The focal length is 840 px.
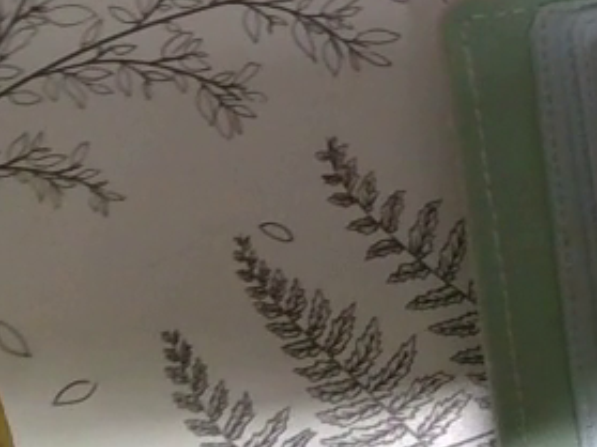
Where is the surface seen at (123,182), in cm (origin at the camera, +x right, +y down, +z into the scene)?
(-2.6, -0.6, 12.9)

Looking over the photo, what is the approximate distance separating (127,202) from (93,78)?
0.019 metres

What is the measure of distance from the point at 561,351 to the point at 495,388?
0.012 m

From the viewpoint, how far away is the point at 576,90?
0.118 metres

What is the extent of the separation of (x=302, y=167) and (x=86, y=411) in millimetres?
49

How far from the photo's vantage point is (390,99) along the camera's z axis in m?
0.124

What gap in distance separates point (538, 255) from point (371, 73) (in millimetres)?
37

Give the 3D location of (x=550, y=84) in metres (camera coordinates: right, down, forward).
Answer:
(0.037, -0.020, 0.119)

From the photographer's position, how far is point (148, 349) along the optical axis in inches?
5.26

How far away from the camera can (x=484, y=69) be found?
0.395 feet

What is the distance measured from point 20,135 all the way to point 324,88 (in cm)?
4.6

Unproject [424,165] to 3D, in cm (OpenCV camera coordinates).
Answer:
(1.9, -0.9, 12.6)

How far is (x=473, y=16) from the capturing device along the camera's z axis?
0.393 feet

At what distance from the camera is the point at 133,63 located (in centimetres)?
12.6

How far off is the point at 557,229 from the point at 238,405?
0.056 m

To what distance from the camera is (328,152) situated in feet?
0.415

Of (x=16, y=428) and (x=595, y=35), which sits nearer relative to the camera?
(x=595, y=35)

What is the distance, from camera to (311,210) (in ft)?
0.421

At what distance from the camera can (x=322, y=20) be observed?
4.84 inches
